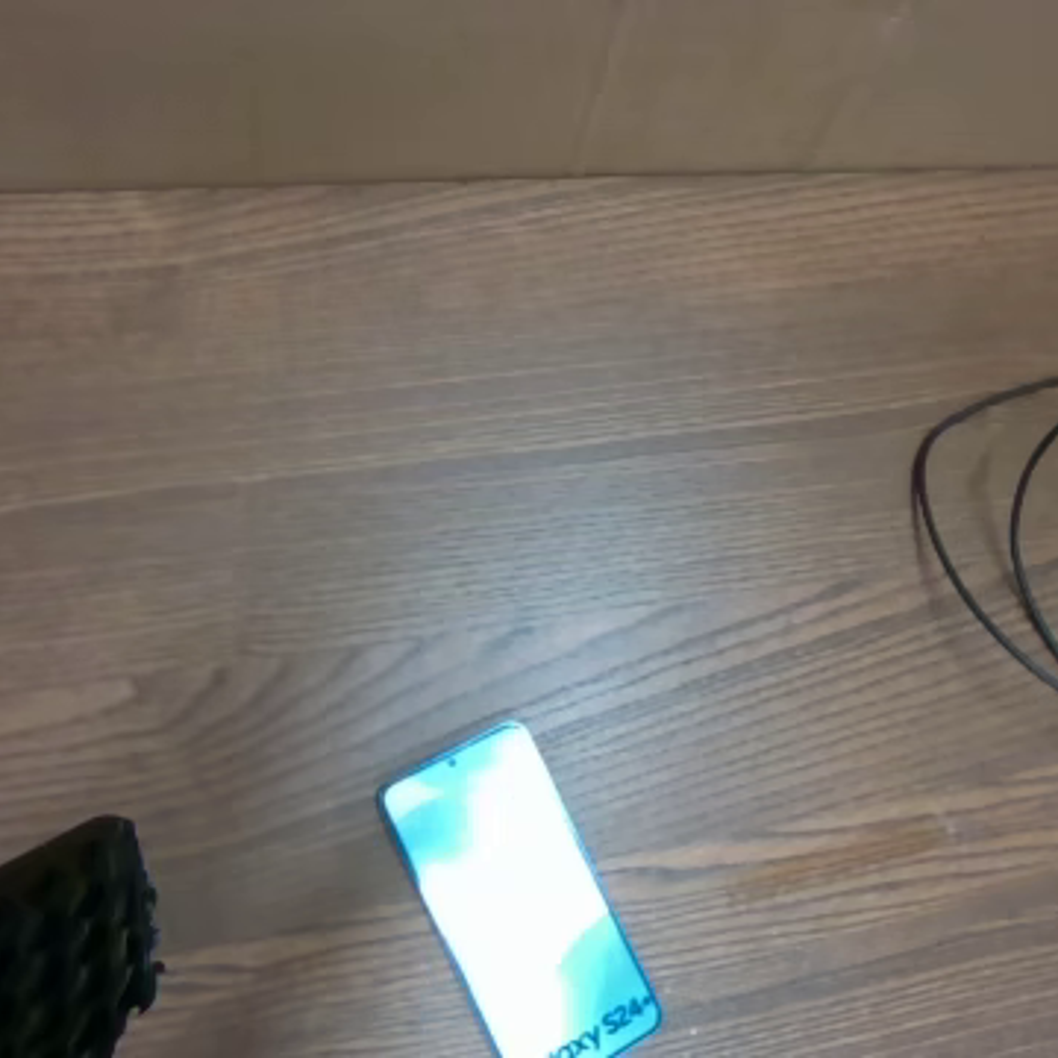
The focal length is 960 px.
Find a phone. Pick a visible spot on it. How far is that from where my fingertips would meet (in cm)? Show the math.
Where the fingertips would meet: at (602, 868), depth: about 9.5 cm
Phone: at (486, 839), depth: about 44.7 cm
Forward = object depth - fingertip depth = 44.7 - 9.5 = 35.2 cm
Right of the fingertips: about -5.8 cm
Down from the fingertips: about 11.1 cm
Straight-line distance = sqrt(forward^2 + right^2 + down^2) = sqrt(35.2^2 + (-5.8)^2 + 11.1^2) = 37.4 cm
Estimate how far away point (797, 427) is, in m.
0.55
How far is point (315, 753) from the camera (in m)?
0.45
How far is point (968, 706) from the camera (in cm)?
52.7
